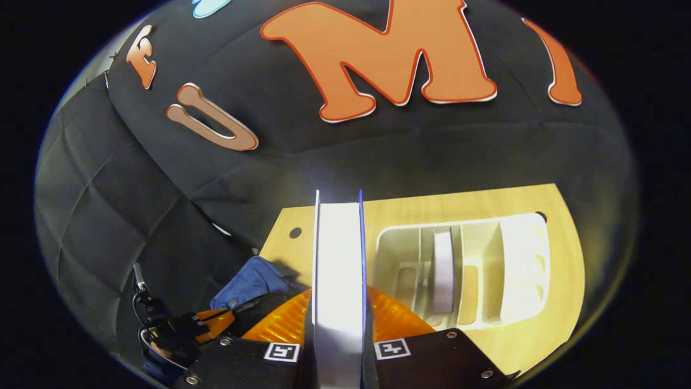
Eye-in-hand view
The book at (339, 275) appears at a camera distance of 12 centimeters.
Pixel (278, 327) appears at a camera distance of 8 centimeters.
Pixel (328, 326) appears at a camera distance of 10 centimeters.
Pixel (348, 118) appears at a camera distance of 42 centimeters.
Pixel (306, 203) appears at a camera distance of 81 centimeters.
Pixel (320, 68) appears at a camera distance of 32 centimeters.
